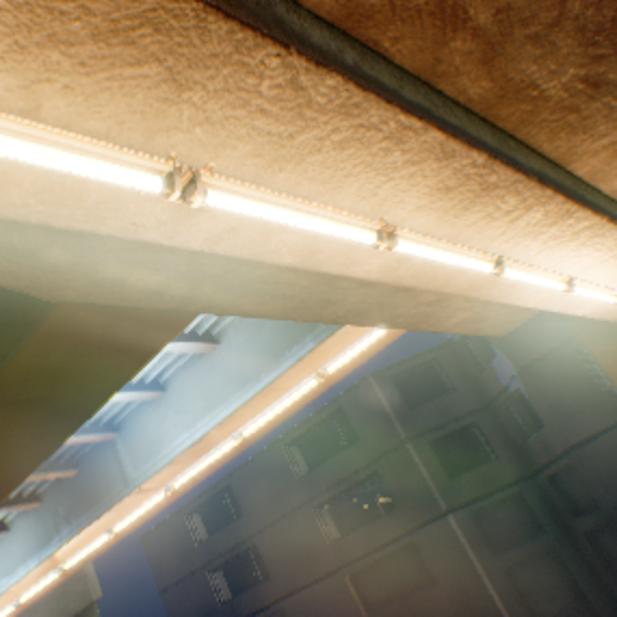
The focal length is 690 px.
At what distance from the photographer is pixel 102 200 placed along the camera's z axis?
3.73 meters

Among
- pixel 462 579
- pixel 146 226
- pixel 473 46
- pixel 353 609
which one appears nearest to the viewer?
pixel 146 226

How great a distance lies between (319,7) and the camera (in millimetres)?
4227

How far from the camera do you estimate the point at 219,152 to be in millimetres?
3894

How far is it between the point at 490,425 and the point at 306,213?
25.5 m

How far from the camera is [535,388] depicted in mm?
25518

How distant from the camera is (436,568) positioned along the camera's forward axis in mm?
27096

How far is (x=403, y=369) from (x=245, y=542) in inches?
443

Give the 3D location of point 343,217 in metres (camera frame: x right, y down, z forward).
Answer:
(0.21, -0.66, 5.14)

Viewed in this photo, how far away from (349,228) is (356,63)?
1307 millimetres

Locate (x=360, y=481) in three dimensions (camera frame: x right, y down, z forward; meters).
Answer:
(1.92, 7.17, 29.29)

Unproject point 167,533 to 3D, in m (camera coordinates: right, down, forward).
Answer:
(-7.51, 11.81, 35.42)

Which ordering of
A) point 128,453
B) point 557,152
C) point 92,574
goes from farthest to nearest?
1. point 92,574
2. point 128,453
3. point 557,152

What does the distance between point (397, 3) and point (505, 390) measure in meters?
24.3

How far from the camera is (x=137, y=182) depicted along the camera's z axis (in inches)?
140

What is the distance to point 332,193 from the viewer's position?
16.0 feet

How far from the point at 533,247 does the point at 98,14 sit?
5.92 m

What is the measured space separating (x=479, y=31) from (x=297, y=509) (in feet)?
91.6

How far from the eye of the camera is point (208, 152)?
3.85 metres

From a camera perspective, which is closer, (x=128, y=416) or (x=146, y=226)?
(x=146, y=226)

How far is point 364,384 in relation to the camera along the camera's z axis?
96.2 feet

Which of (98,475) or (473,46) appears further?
(98,475)

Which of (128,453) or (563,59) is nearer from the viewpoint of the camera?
(563,59)
